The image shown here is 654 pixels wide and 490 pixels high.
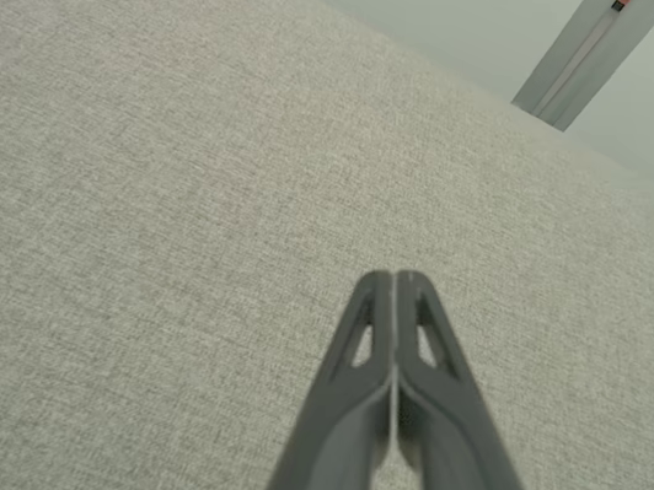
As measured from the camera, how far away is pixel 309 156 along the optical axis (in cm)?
26.6

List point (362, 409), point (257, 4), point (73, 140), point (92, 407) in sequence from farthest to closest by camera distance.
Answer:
1. point (257, 4)
2. point (73, 140)
3. point (92, 407)
4. point (362, 409)

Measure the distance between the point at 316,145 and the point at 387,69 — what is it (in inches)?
4.63

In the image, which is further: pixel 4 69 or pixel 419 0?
pixel 419 0

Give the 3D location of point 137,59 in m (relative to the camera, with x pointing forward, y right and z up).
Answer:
(0.268, -0.082, 0.081)

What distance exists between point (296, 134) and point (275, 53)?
6.9cm

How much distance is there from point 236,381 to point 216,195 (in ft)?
0.252

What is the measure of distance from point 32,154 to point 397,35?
57.8 cm

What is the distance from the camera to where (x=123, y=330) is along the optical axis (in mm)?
181

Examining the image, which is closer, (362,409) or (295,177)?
(362,409)

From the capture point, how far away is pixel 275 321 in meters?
0.202

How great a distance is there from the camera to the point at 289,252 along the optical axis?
8.81 inches

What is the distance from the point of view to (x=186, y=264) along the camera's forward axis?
20.4 cm

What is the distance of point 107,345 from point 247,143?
112 millimetres

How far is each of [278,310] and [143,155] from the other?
8.0 centimetres

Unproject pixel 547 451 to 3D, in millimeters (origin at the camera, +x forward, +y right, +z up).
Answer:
(208, 79, -74)

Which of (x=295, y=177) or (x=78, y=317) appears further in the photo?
(x=295, y=177)

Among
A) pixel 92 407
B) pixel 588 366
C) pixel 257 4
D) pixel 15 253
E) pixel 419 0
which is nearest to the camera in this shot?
pixel 92 407

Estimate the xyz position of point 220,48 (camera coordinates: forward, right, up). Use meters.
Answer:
(0.299, -0.051, 0.097)

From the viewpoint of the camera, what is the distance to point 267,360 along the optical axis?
192 mm

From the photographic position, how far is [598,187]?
37.4 cm

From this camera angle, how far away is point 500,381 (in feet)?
0.726

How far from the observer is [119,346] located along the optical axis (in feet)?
0.583
